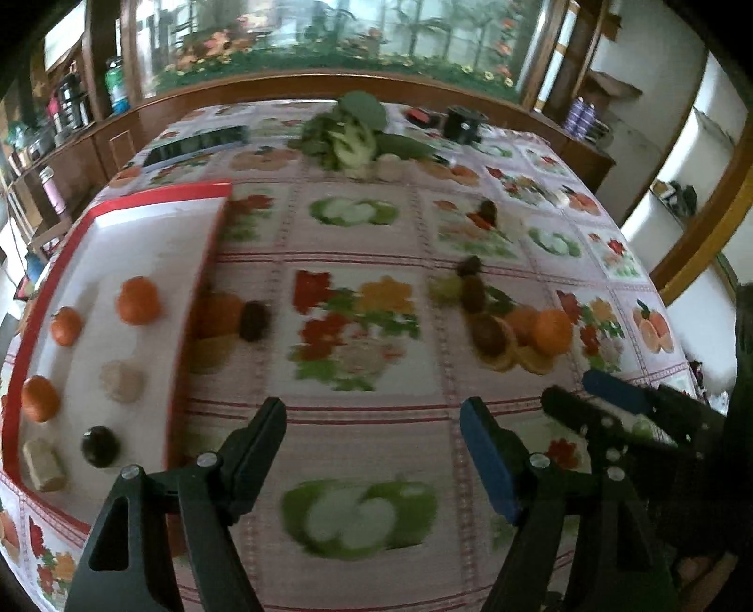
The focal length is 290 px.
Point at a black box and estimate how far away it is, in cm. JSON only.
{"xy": [464, 123], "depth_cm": 37.6}
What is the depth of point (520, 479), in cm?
6.6
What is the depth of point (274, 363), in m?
0.17
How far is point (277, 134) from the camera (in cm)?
34.6
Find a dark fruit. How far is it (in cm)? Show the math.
Position in the image: (254, 320)
Edge pixels: (252, 342), (257, 300)
Span in the image = sqrt((257 - 252)**2 + (342 - 300)**2) = 42 px
Physical span ~ 2.7 cm
Distance = focal length * physical span / span in the image = 290 * 2.7 / 42 = 18.6 cm
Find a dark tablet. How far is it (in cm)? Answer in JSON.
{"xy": [198, 146], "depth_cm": 30.1}
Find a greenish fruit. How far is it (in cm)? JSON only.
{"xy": [445, 287], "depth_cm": 20.0}
